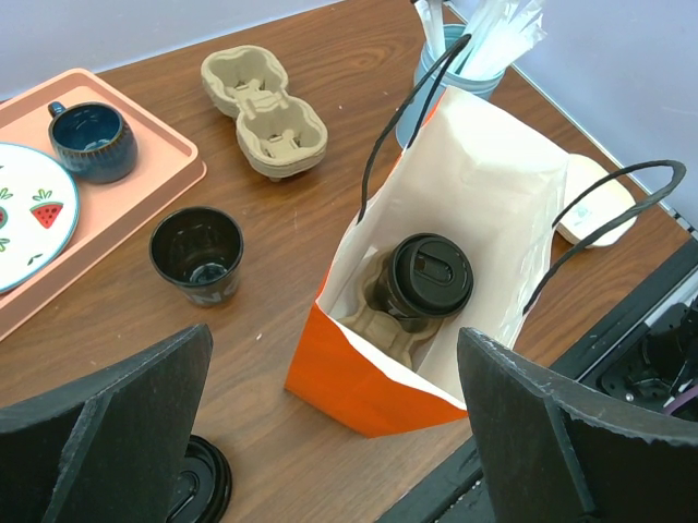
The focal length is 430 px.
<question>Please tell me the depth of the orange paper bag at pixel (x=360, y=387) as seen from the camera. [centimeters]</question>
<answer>31.2 centimeters</answer>
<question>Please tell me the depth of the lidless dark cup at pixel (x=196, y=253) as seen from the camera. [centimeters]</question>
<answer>47.6 centimeters</answer>
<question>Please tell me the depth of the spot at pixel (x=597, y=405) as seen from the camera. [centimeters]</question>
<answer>8.1 centimeters</answer>
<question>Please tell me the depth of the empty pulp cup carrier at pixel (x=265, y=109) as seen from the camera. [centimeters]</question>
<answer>55.5 centimeters</answer>
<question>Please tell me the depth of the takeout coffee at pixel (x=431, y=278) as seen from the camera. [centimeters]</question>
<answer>40.7 centimeters</answer>
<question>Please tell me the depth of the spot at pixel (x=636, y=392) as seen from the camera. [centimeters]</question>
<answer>51.7 centimeters</answer>
